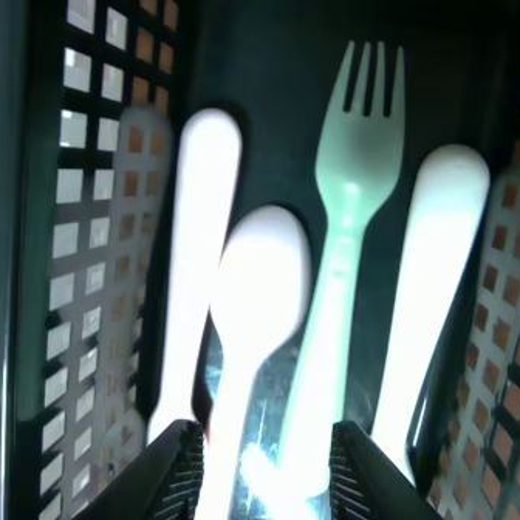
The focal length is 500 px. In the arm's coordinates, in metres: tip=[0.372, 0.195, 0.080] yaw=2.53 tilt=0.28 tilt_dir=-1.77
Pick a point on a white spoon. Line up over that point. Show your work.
White spoon: at (262, 280)
Spot straight below the gripper: (290, 339)
Offset right in the image ≈ -0.010 m
Offset up in the image ≈ 0.020 m
Image right, in the arm's axes = (cos(yaw), sin(yaw)) = (cos(2.53), sin(2.53)) = (-0.819, 0.574)
Image up, in the arm's axes = (-sin(yaw), cos(yaw)) = (-0.574, -0.819)
Move = offset right × image right + offset up × image up = -0.010 × (-0.819, 0.574) + 0.020 × (-0.574, -0.819) = (-0.003, -0.022) m
Goal = tip + move = (0.372, 0.195) + (-0.003, -0.022) = (0.369, 0.173) m
Length of the move = √((-0.003)² + (-0.022)²) = 0.022 m
Lined up before the move (within 0.02 m)? 0.022 ≥ 0.02, so no
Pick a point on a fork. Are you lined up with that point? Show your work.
Fork: at (358, 155)
Spot straight below the gripper: (290, 339)
Offset right in the image ≈ 0.021 m
Offset up in the image ≈ 0.061 m
Image right, in the arm's axes = (cos(yaw), sin(yaw)) = (cos(2.53), sin(2.53)) = (-0.819, 0.574)
Image up, in the arm's axes = (-sin(yaw), cos(yaw)) = (-0.574, -0.819)
Move = offset right × image right + offset up × image up = 0.021 × (-0.819, 0.574) + 0.061 × (-0.574, -0.819) = (-0.052, -0.038) m
Goal = tip + move = (0.372, 0.195) + (-0.052, -0.038) = (0.320, 0.157) m
Length of the move = √((-0.052)² + (-0.038)²) = 0.064 m
Lined up (within 0.02 m)? 0.064 ≥ 0.02, so no
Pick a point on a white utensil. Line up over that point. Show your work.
White utensil: at (211, 133)
Spot straight below the gripper: (290, 339)
Offset right in the image ≈ -0.027 m
Offset up in the image ≈ 0.068 m
Image right, in the arm's axes = (cos(yaw), sin(yaw)) = (cos(2.53), sin(2.53)) = (-0.819, 0.574)
Image up, in the arm's axes = (-sin(yaw), cos(yaw)) = (-0.574, -0.819)
Move = offset right × image right + offset up × image up = -0.027 × (-0.819, 0.574) + 0.068 × (-0.574, -0.819) = (-0.017, -0.071) m
Goal = tip + move = (0.372, 0.195) + (-0.017, -0.071) = (0.355, 0.124) m
Length of the move = √((-0.017)² + (-0.071)²) = 0.073 m
Lined up before the move (within 0.02 m)? 0.073 ≥ 0.02, so no
